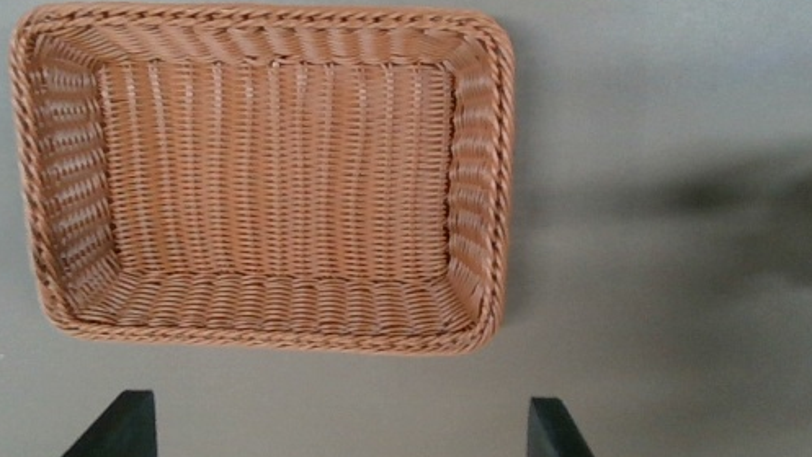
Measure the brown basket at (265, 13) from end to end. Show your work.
True span ~ 34.7 cm
Opposite edges: (22, 173), (511, 183)
Span in pixels = sqrt((511 - 22)**2 + (183 - 173)**2) = 489 px
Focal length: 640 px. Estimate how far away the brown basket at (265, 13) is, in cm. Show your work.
Distance = focal length * true span / span in pixels = 640 * 34.7 / 489 = 45.4 cm
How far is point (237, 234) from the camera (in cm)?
51.5
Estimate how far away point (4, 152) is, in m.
0.508
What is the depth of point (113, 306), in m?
0.496
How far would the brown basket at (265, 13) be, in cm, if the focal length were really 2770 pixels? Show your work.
Distance = focal length * true span / span in pixels = 2770 * 34.7 / 489 = 196.6 cm
